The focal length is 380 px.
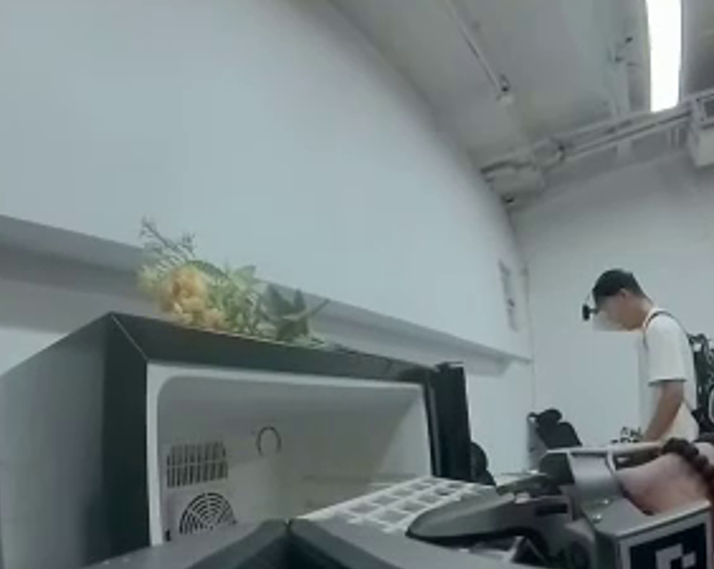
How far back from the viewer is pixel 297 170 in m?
1.133

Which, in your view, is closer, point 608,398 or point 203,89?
point 203,89

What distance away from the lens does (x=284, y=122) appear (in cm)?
114.5

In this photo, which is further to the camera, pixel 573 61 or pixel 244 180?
pixel 573 61

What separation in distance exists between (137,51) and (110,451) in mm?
973

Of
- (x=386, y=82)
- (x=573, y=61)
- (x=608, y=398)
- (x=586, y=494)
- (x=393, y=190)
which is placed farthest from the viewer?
(x=608, y=398)

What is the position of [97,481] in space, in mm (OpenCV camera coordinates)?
(-108, 83, 124)

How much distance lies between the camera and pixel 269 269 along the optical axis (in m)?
0.936

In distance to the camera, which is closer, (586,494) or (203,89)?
(586,494)

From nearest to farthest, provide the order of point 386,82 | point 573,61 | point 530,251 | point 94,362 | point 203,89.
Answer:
point 94,362 < point 203,89 < point 386,82 < point 573,61 < point 530,251

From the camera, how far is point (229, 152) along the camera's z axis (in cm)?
92.0

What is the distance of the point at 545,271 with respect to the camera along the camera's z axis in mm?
3342

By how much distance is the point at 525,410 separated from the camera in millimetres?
2889

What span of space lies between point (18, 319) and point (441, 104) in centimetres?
260.2

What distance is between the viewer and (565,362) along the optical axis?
10.034 feet

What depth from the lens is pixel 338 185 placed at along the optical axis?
4.258ft

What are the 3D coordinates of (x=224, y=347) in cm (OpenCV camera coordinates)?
(-7.3, 3.4, 19.8)

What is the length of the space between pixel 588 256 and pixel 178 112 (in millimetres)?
3420

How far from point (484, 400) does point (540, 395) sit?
1.162 meters

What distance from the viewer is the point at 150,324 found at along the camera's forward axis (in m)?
0.162

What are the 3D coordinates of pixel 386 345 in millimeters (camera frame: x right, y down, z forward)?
(120, 243, 1532)

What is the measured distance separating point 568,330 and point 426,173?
202.7 cm

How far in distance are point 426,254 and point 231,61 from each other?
1.131 meters
